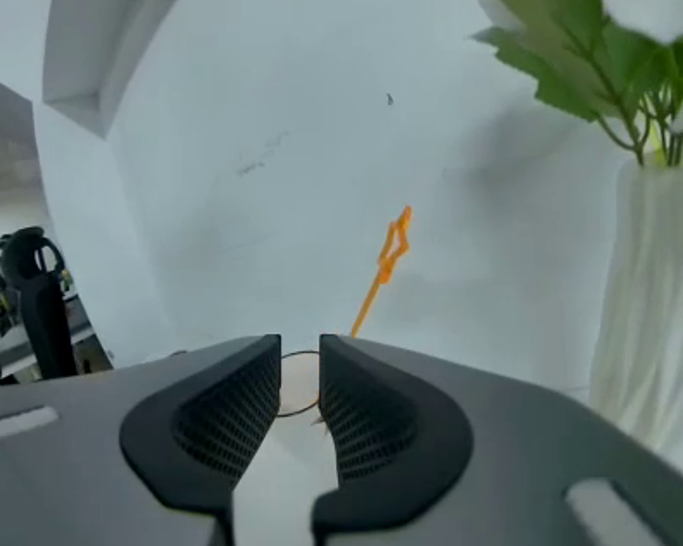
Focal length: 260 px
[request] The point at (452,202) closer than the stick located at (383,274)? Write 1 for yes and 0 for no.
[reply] 1
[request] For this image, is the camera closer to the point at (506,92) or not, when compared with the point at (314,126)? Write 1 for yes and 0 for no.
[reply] 1
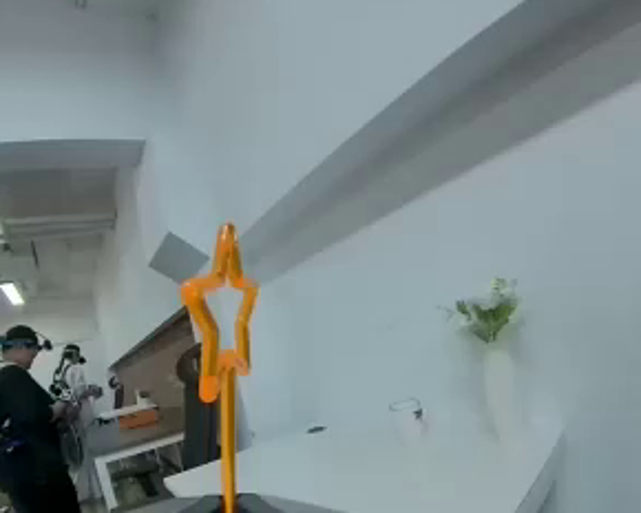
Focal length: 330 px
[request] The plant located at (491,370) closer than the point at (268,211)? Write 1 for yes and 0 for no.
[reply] 1
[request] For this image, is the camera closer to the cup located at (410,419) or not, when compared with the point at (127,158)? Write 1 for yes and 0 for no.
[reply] 1
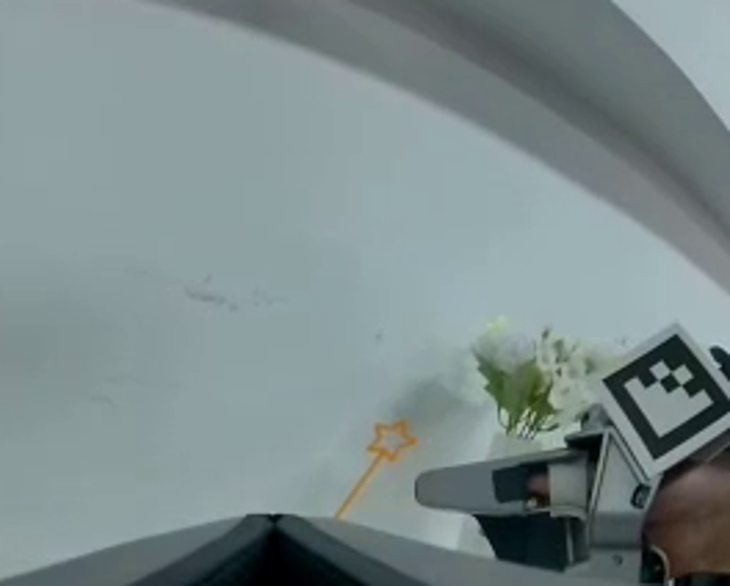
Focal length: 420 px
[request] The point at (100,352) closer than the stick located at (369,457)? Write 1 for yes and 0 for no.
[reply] 1
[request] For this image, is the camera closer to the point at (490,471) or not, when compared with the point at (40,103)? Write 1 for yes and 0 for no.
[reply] 1
